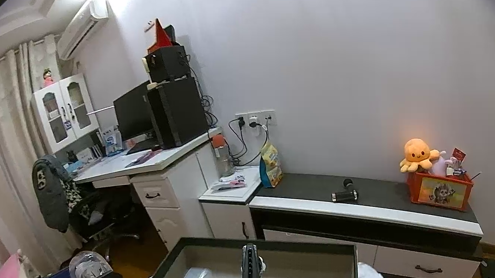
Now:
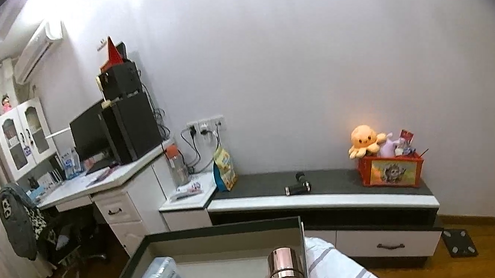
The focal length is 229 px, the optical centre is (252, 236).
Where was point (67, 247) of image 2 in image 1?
[100, 223]
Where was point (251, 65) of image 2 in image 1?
[306, 60]
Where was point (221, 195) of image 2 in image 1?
[265, 191]
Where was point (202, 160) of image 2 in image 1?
[249, 152]
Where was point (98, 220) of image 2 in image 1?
[134, 200]
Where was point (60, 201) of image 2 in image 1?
[98, 178]
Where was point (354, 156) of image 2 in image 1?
[405, 170]
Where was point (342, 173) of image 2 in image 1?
[390, 186]
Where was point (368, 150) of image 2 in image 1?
[420, 166]
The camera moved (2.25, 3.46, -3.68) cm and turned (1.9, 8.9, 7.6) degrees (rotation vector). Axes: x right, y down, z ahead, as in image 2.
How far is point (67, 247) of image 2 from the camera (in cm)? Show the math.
Match in image 1: (100, 223)
Lens distortion: too large to triangulate
Depth by eye ≈ 135.4 cm
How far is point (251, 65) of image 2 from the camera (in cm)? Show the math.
Match in image 1: (306, 60)
Lens distortion: too large to triangulate
Depth by eye ≈ 93.8 cm
